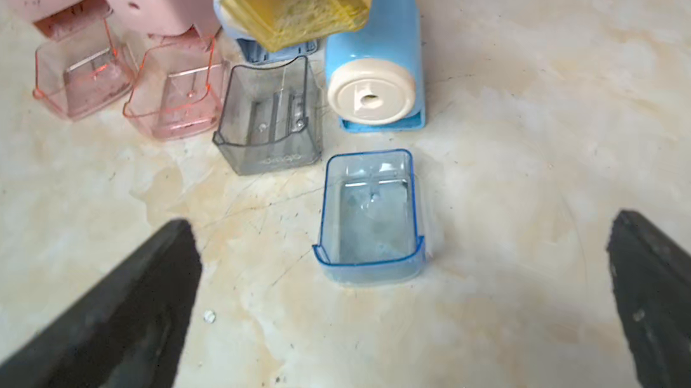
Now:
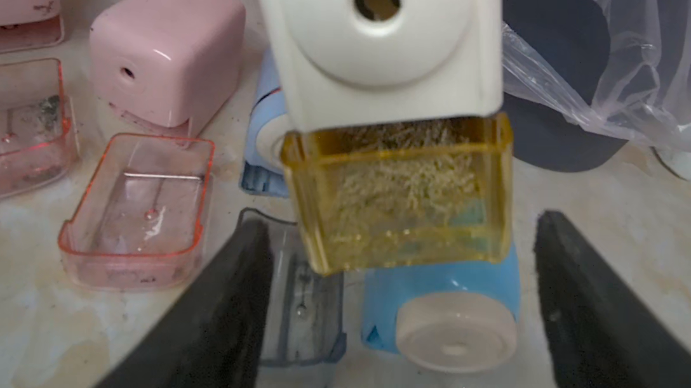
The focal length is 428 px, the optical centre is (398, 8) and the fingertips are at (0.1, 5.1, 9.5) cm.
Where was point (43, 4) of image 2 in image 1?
out of view
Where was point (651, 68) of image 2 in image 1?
out of view
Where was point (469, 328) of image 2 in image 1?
[368, 81]
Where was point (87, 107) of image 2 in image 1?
[138, 44]
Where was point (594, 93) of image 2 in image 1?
out of view
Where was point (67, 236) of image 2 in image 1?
[129, 109]
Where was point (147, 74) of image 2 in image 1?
[144, 2]
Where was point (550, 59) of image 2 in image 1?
out of view
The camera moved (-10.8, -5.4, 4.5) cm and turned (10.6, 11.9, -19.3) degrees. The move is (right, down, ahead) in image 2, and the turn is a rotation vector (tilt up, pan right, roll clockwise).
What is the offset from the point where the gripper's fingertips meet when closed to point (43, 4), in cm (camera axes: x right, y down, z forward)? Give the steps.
Same point in image 1: out of view, so can't triangulate
Estimated depth ≈ 25.3 cm
Right of the camera = (x - centre x) · depth / focal length = (43 - 398) · 25.3 / 428 = -21.0 cm
Down from the camera = (y - centre y) · depth / focal length = (4 - 8) · 25.3 / 428 = -0.2 cm
Offset = (right, down, depth) - fingertips = (-21.0, -0.2, 25.3) - (0.1, 5.1, 9.5) = (-21.1, -5.3, 15.8) cm
Is that point where the fingertips would close? no
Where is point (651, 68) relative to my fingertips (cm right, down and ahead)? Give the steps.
Same point in image 1: out of view, so can't triangulate
Estimated depth ≈ 23.9 cm
Right of the camera ≈ 14.1 cm
Down from the camera ≈ 3.1 cm
Offset = (right, down, depth) - fingertips = (14.1, 3.1, 23.9) - (0.1, 5.1, 9.5) = (14.0, -2.0, 14.4) cm
Is that point where the fingertips would close? no
